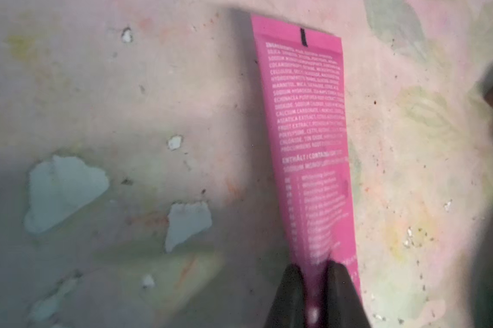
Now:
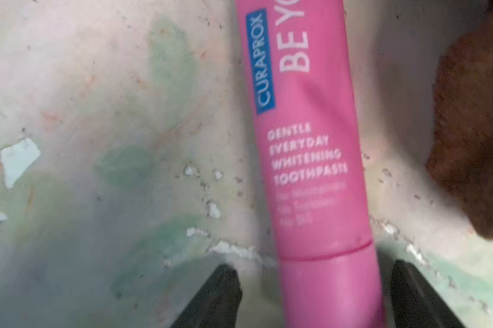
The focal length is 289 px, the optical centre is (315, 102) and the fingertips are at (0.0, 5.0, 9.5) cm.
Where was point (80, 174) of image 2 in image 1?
[242, 260]
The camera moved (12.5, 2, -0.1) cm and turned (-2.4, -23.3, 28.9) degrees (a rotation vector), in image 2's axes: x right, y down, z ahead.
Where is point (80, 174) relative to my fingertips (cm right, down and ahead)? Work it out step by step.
Match in image 1: (242, 260)
Lens distortion: small
With the camera's turn undone = (242, 260) rotated by (2.4, 23.3, -28.9) degrees = (441, 236)
Shift in x = 441 - 80 = 361 px
Pixels from centre = 441 - 315 = 126 px
Depth = (focal length × move right - pixels from centre × move ahead) / shift = (289 × 12.5 - 126 × (-0.1)) / 361 = (3612.5 - (-12.6)) / 361 = 3625.1 / 361 = 10.0 cm
Right of the camera ≈ -8.1 cm
Down from the camera ≈ 2.3 cm
From the fingertips = (right, down, depth) - fingertips = (-8.1, 2.3, 10.0) - (0.0, 5.0, 9.5) = (-8.1, -2.7, 0.5) cm
If I closed now, would that point be between the fingertips? no
